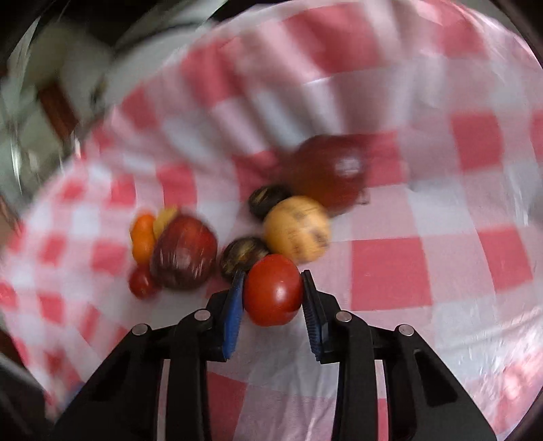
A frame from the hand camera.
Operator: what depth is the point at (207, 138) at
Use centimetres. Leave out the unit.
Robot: 19
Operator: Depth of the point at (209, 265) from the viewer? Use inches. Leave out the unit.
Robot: 6
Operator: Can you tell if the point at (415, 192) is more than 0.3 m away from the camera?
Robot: No
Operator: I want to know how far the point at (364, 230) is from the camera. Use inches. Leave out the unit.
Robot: 6
